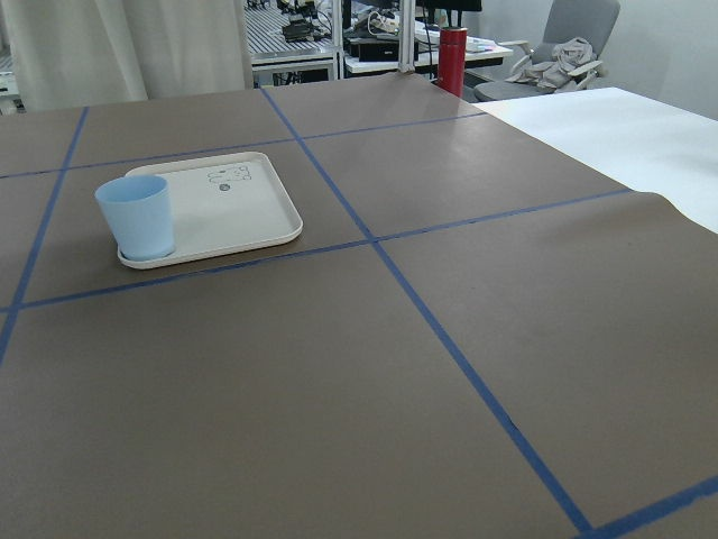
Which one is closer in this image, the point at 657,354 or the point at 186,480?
the point at 186,480

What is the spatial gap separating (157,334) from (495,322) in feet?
1.07

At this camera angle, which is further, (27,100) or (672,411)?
(27,100)

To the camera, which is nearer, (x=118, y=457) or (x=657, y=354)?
(x=118, y=457)

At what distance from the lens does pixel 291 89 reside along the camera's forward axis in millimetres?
1264

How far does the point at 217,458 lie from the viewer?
38.1 centimetres

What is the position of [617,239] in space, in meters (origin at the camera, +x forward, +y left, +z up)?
(0.629, -0.312, 0.034)

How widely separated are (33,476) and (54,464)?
1.5cm

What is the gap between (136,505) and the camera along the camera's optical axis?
0.35 m

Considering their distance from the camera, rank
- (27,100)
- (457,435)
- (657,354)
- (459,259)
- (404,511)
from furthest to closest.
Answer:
(27,100) → (459,259) → (657,354) → (457,435) → (404,511)

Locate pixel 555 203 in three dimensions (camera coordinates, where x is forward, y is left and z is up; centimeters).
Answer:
(71.4, -26.9, 8.8)

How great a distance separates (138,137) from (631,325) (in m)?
0.90

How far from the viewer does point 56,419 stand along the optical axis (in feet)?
1.36

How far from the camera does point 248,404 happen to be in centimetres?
42.3

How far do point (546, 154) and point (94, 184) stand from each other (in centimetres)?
72.8

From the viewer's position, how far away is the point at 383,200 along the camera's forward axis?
0.74m

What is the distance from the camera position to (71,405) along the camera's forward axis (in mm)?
426

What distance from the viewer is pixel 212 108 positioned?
3.743 ft

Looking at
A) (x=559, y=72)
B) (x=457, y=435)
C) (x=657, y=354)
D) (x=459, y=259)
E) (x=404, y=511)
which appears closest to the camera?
(x=404, y=511)

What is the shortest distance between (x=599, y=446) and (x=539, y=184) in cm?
47.1

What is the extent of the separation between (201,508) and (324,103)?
0.96 m

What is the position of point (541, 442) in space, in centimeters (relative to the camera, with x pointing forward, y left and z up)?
(38.6, -13.5, -13.0)

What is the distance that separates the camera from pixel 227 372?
17.96 inches
